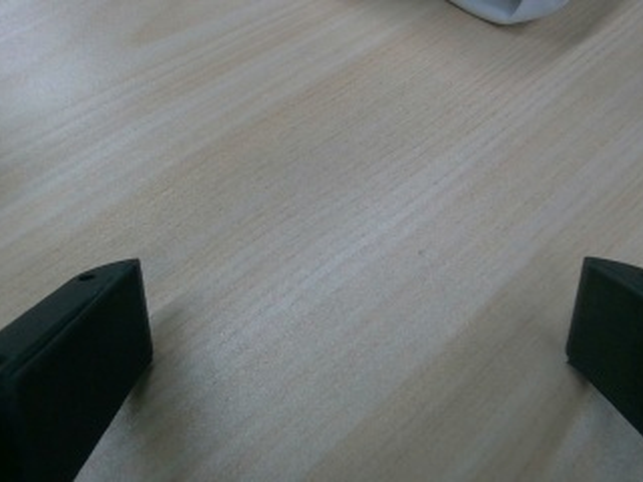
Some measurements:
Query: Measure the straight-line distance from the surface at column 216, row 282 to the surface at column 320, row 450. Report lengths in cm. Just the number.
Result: 4.7
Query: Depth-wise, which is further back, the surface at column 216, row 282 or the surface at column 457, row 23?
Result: surface at column 457, row 23
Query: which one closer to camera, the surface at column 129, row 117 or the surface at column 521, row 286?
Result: surface at column 521, row 286
